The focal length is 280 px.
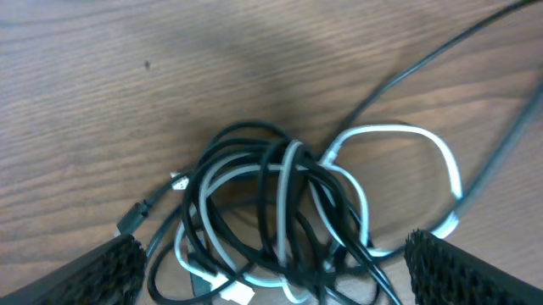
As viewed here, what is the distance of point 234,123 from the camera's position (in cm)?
21.2

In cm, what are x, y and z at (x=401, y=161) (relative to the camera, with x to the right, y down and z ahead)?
(9.3, 0.6, 19.9)

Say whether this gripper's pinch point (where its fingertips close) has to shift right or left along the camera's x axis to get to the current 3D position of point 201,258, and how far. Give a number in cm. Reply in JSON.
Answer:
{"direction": "left", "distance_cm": 4.6}

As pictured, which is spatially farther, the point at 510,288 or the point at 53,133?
the point at 53,133

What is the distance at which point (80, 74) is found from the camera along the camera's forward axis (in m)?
0.232

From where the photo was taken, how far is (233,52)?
0.757 feet

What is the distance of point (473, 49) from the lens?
220 mm

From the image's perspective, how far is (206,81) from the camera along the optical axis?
22.4 cm

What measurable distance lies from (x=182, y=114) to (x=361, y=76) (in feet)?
0.476

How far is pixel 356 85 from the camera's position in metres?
0.217

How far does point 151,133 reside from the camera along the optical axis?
0.214 metres

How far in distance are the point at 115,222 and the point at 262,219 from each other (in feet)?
0.359

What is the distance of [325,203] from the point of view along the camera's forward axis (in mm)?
180

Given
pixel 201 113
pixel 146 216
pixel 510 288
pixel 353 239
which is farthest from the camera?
pixel 201 113

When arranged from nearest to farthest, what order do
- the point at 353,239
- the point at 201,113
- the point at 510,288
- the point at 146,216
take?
the point at 510,288 < the point at 353,239 < the point at 146,216 < the point at 201,113

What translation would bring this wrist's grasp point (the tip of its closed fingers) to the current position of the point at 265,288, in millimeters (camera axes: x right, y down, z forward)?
(-5, 56, 85)

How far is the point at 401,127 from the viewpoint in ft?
0.665

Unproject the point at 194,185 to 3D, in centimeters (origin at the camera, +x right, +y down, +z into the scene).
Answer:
(-5.0, 2.1, 17.4)

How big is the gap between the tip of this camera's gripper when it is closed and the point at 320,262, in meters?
0.097

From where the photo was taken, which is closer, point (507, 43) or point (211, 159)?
point (211, 159)

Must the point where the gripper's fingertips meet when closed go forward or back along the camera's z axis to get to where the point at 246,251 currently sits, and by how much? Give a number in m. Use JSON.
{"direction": "forward", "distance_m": 0.066}

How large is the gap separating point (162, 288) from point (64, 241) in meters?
0.081

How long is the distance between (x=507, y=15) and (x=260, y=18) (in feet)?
0.676

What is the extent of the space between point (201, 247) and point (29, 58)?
230mm

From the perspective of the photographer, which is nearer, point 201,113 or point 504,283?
point 504,283

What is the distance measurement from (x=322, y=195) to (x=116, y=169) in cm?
15.4

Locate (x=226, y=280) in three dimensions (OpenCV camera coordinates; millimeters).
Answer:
(-31, 84, 179)
